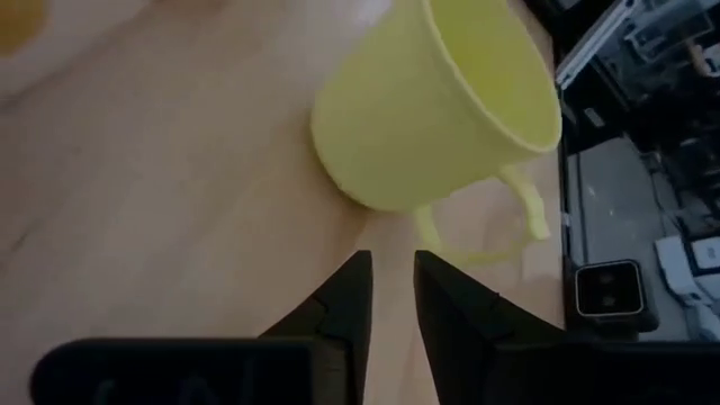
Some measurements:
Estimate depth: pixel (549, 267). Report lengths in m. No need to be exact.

about 0.30 metres

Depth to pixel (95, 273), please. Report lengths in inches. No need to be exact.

about 5 inches

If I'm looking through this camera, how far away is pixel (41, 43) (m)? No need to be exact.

about 0.13 metres

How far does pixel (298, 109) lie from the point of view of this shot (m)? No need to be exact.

about 0.19 metres

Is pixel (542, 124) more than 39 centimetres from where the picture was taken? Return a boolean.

false

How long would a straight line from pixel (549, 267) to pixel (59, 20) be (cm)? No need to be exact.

about 34 centimetres

